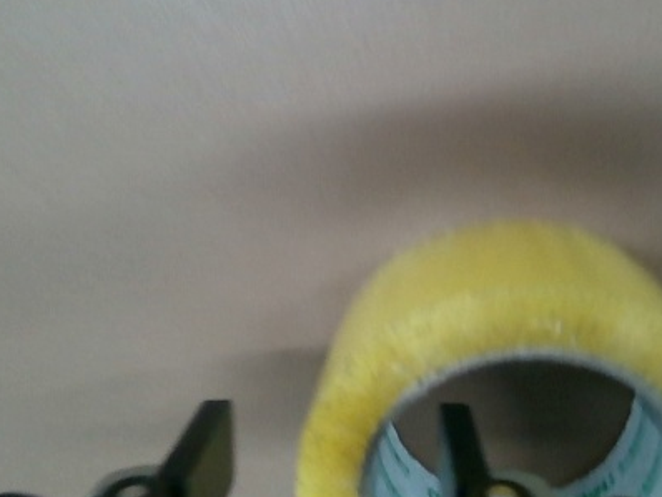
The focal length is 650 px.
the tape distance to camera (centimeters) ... 13.5
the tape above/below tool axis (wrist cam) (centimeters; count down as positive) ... -4.4
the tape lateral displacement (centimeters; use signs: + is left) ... -3.3
